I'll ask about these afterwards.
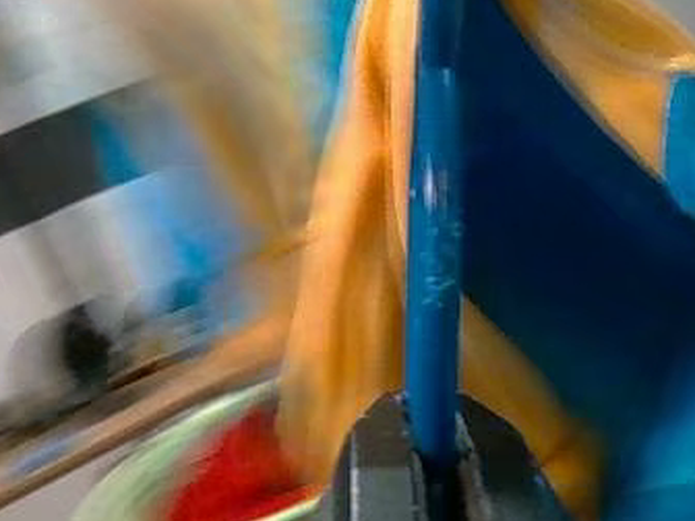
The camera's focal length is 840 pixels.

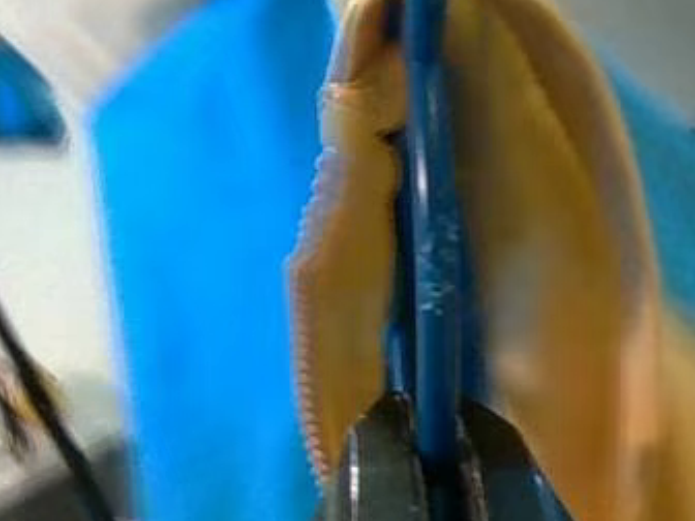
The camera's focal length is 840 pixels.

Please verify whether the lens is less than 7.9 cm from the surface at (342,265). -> no
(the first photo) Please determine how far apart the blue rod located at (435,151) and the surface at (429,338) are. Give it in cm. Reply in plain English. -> The actual distance between the blue rod located at (435,151) and the surface at (429,338) is close to 2.1 cm.
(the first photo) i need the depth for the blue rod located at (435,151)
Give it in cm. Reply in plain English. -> The estimated depth of the blue rod located at (435,151) from the camera is 9.4 cm.
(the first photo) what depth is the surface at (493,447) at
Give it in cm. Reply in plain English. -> Along the camera's viewing axis, the surface at (493,447) is 8.5 cm out.
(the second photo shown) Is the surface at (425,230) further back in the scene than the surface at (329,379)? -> no
